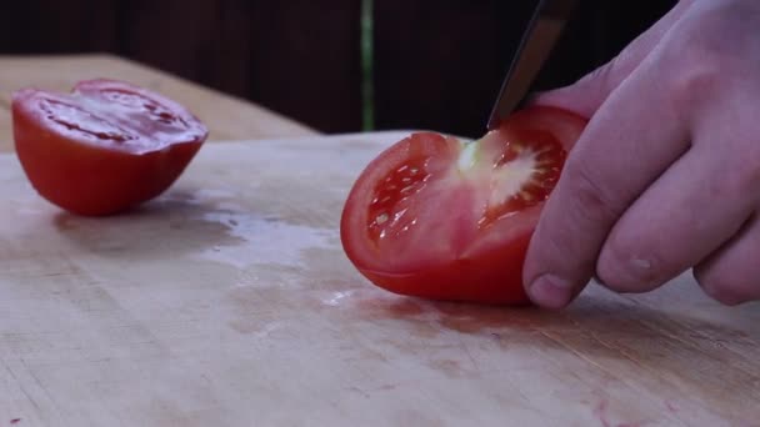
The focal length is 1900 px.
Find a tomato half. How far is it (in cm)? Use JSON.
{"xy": [458, 209], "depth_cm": 48.0}
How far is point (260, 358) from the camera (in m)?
0.435
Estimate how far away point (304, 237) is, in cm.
54.3
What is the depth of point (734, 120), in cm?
41.6
